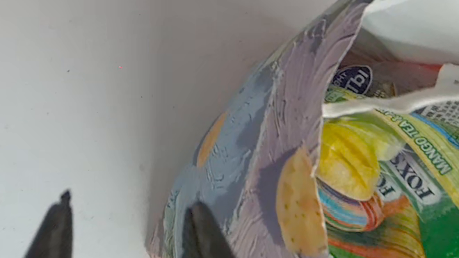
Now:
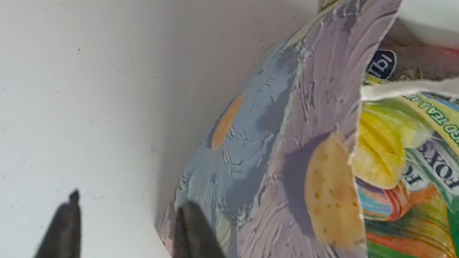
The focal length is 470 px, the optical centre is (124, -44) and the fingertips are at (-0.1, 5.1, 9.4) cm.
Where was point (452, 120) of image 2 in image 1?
[422, 133]
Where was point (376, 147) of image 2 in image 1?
[352, 160]
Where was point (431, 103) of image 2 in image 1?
[403, 116]
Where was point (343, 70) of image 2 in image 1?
[309, 88]
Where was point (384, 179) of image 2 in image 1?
[359, 191]
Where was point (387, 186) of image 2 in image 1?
[363, 198]
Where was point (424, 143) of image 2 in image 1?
[396, 155]
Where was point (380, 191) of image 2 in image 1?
[356, 203]
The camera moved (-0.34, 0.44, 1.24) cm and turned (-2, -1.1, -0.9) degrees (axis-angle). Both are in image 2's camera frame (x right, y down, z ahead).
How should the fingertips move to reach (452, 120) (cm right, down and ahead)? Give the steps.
In image 1: (422, 133)
Lens distortion: small
Without the rotation = (422, 133) rotated by (2, 1.1, 0.9) degrees = (428, 121)
Disparity in x = 428 − 452 = -24 px
Pixels from centre = 428 − 124 = 304 px
Depth = (focal length × move right − pixels from centre × move ahead) / disparity = (470 × (-0.34) − 304 × 1.24) / (-24) = (-159.8 − 376.96) / (-24) = -536.76 / (-24) = 22.4 cm
Right of the camera ≈ 15.7 cm
Down from the camera ≈ 7.3 cm
From the fingertips = (right, down, depth) − fingertips = (15.7, 7.3, 22.4) − (-0.1, 5.1, 9.4) = (15.8, 2.2, 13.0) cm
Between the fingers? no
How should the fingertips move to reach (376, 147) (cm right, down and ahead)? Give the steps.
In image 1: (352, 160)
Lens distortion: small
Without the rotation = (352, 160) rotated by (2, 1.1, 0.9) degrees = (357, 146)
Disparity in x = 357 − 376 = -19 px
Pixels from centre = 357 − 124 = 233 px
Depth = (focal length × move right − pixels from centre × move ahead) / disparity = (470 × (-0.34) − 233 × 1.24) / (-19) = (-159.8 − 288.92) / (-19) = -448.72 / (-19) = 23.6 cm
Right of the camera ≈ 12.7 cm
Down from the camera ≈ 9.0 cm
From the fingertips = (right, down, depth) − fingertips = (12.7, 9.0, 23.6) − (-0.1, 5.1, 9.4) = (12.8, 3.9, 14.2) cm
Between the fingers? no
